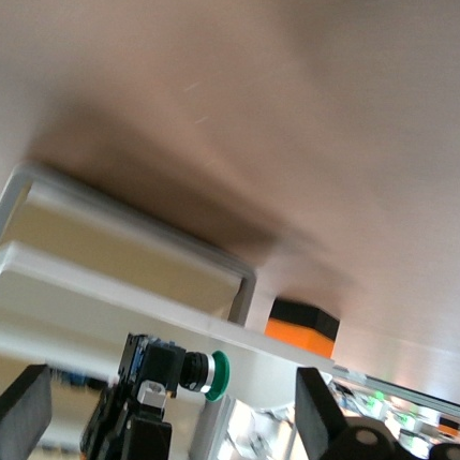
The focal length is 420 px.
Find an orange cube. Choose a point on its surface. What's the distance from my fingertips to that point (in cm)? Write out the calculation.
Where the fingertips would meet: at (172, 389), depth ≈ 16.4 cm
Orange cube: at (302, 326), depth ≈ 56.4 cm
Ahead = object depth - fingertip depth = 56.4 - 16.4 = 40.0 cm
Right of the fingertips ≈ 15.2 cm
Down from the fingertips ≈ 6.6 cm
Total distance = √(ahead² + right² + down²) = √(40.0² + 15.2² + 6.6²) = 43.3 cm
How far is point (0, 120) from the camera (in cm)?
30.1
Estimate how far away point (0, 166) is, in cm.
41.9
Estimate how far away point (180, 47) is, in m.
0.160
